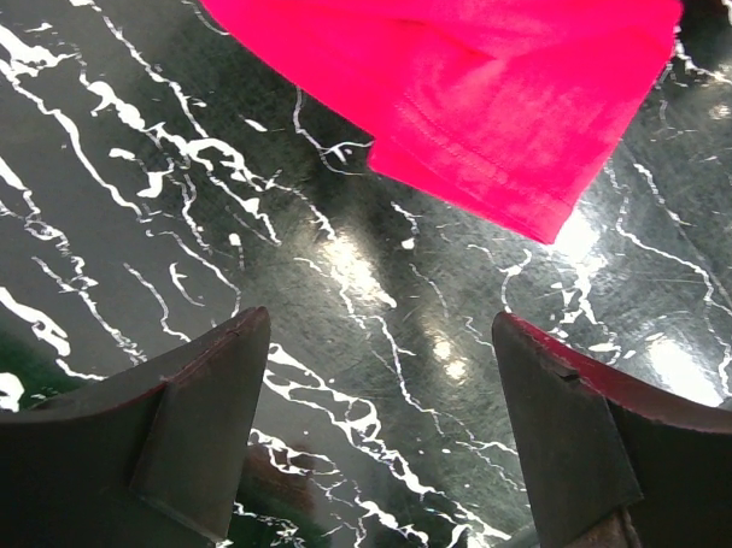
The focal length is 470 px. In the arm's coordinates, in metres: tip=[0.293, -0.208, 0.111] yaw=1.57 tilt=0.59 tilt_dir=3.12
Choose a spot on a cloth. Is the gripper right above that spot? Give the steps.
Cloth: at (497, 83)
Spot straight below the gripper: (381, 248)
Offset right in the image ≈ 0.053 m
Offset up in the image ≈ 0.081 m
Image right, in the arm's axes = (cos(yaw), sin(yaw)) = (cos(1.57), sin(1.57)) = (0.001, 1.000)
Image up, in the arm's axes = (-sin(yaw), cos(yaw)) = (-1.000, 0.001)
Move = offset right * image right + offset up * image up = 0.053 * (0.001, 1.000) + 0.081 * (-1.000, 0.001) = (-0.081, 0.053) m
Goal = tip + move = (0.293, -0.208) + (-0.081, 0.053) = (0.212, -0.155) m
Length of the move = sqrt((-0.081)^2 + 0.053^2) = 0.097 m
Lined up (within 0.02 m)? 0.097 >= 0.02, so no
